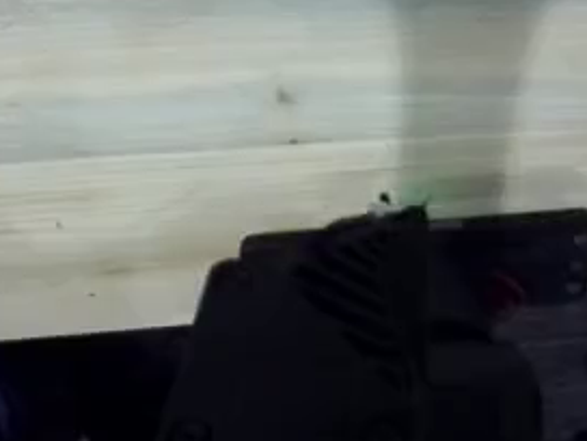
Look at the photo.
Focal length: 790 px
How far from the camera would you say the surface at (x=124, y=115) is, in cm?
about 39.8 cm
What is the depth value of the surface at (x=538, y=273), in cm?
about 44.6 cm
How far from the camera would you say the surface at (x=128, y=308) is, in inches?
about 19.4 in
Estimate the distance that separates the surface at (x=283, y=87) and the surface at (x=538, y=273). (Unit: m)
about 0.187 m
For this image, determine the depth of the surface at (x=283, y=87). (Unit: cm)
about 38.2 cm
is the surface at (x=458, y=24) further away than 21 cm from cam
yes
